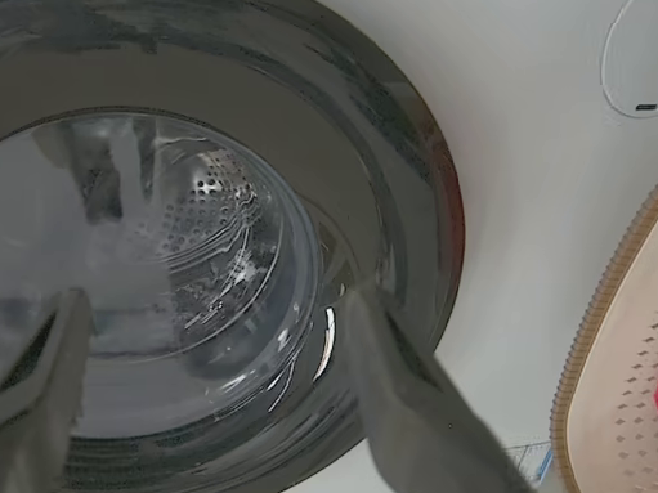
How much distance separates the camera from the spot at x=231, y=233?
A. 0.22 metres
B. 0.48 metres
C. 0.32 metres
B
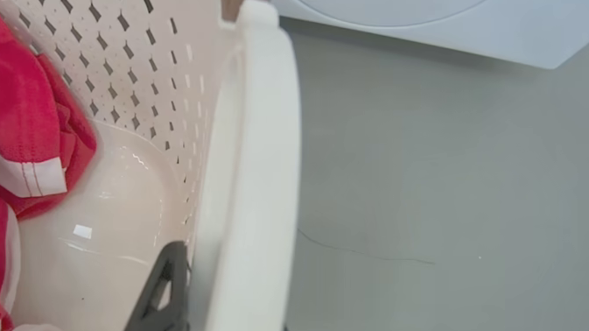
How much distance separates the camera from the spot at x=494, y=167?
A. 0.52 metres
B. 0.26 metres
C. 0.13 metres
B
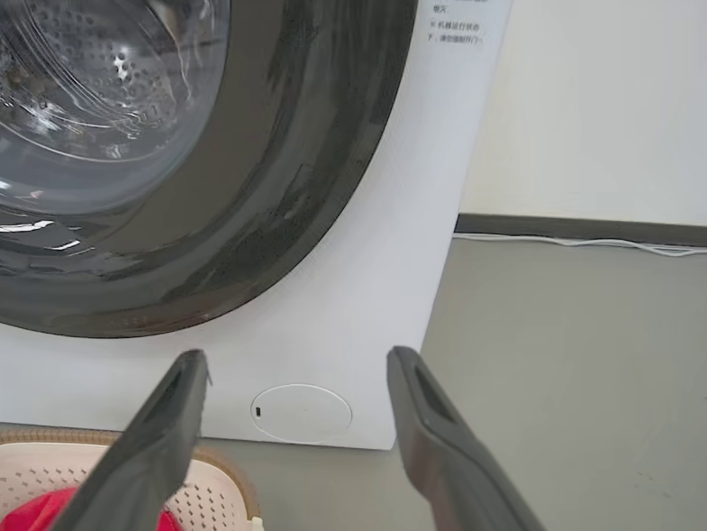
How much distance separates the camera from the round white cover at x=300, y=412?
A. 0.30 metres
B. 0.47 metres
B
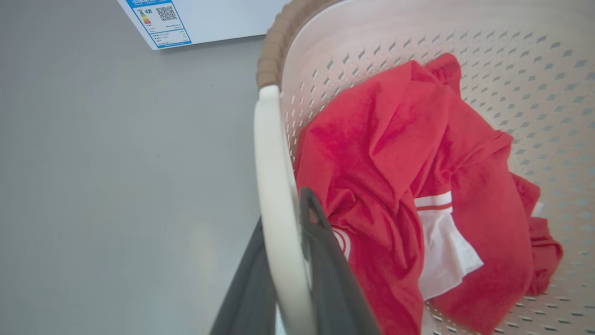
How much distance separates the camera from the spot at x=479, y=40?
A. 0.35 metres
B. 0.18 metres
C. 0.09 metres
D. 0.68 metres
B
